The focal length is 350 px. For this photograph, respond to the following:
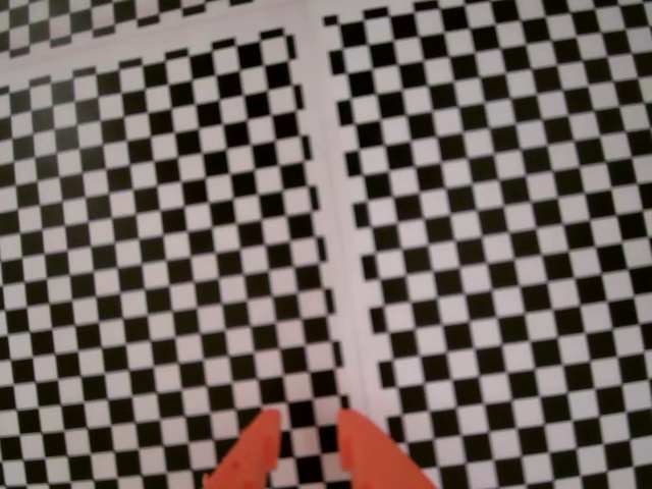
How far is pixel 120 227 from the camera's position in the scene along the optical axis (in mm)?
91

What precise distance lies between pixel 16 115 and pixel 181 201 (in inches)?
1.99

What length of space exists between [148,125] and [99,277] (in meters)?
0.041

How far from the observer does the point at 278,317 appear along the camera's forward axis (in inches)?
3.51

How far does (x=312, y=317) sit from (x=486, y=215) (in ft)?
0.165

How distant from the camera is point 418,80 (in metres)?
0.089

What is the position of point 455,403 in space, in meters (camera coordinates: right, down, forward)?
(0.032, 0.038, 0.087)

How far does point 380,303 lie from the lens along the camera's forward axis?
88 mm

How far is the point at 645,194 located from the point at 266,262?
3.78 inches

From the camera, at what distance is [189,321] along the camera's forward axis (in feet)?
0.296

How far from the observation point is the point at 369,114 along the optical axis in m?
0.089

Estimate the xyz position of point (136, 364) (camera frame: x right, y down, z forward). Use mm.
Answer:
(-48, 29, 90)

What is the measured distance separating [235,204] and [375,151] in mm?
38

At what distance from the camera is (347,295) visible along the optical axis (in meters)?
0.089

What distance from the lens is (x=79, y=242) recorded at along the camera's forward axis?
0.091m

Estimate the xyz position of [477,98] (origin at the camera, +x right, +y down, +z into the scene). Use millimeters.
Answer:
(38, -38, 88)

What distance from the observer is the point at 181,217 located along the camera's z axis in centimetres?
9.1

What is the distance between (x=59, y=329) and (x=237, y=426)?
0.172 ft
